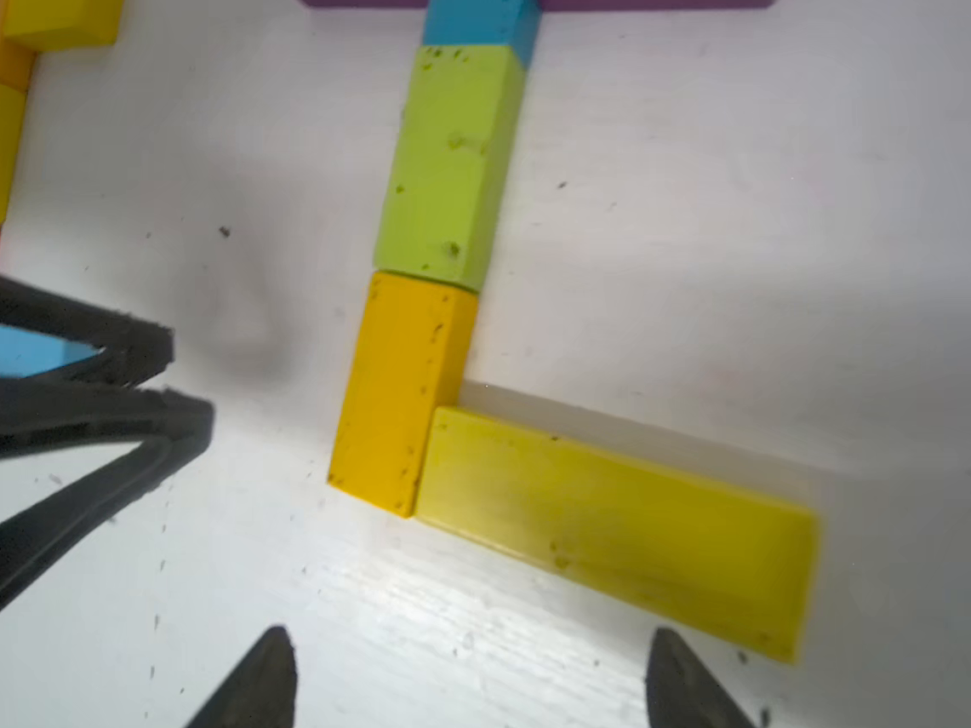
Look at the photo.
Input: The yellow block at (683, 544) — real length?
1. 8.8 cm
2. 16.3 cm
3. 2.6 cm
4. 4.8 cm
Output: 1. 8.8 cm
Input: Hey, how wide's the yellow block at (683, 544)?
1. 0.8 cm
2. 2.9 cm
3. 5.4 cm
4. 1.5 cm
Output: 2. 2.9 cm
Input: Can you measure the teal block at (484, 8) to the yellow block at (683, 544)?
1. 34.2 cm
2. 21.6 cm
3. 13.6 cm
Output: 3. 13.6 cm
